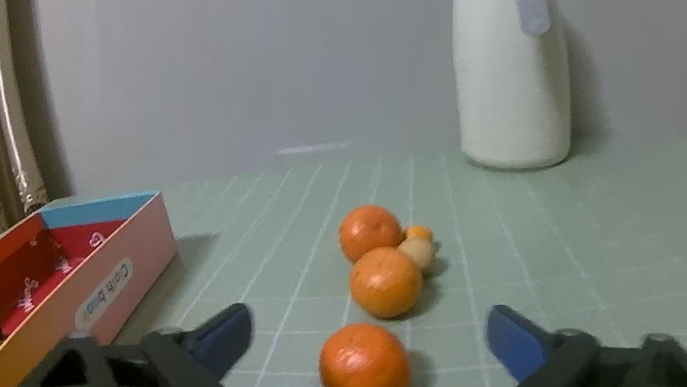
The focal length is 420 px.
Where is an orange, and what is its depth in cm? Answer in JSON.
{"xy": [364, 362], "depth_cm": 16.1}
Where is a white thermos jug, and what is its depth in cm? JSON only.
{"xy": [509, 47], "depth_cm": 37.6}
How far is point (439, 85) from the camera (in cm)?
53.5
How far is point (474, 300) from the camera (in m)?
0.24
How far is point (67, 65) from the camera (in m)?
0.60
